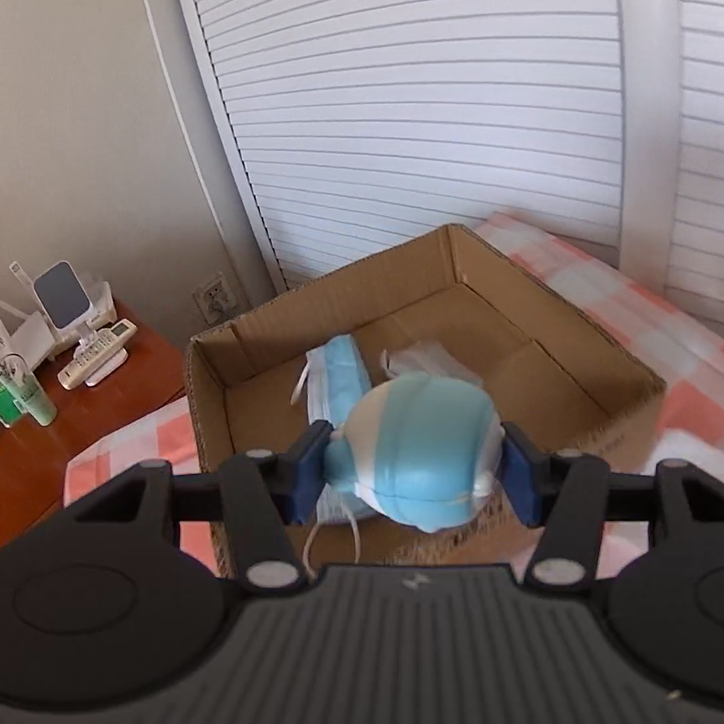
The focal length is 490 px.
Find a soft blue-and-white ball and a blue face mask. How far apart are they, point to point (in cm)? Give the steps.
Soft blue-and-white ball: at (421, 452), depth ≈ 12.1 cm
Blue face mask: at (339, 377), depth ≈ 35.4 cm
Offset across the image ≈ 5.8 cm
Depth offset = 35.4 - 12.1 = 23.3 cm
Straight-line distance = √(offset across the image² + depth offset²) = √(5.8² + 23.3²) = 24.0 cm
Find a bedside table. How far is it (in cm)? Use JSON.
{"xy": [29, 432], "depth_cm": 49.3}
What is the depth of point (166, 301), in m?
0.907
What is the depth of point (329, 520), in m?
0.272
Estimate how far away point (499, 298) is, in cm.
40.8
